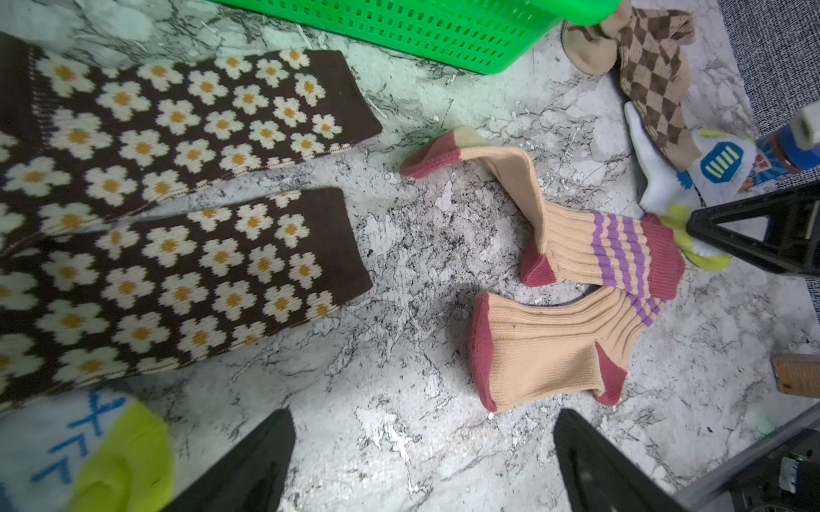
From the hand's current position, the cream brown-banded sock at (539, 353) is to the right.
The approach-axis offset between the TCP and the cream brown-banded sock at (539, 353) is 10.9 centimetres.
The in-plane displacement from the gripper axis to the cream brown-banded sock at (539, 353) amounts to 9.6 centimetres right and 7.6 centimetres down.
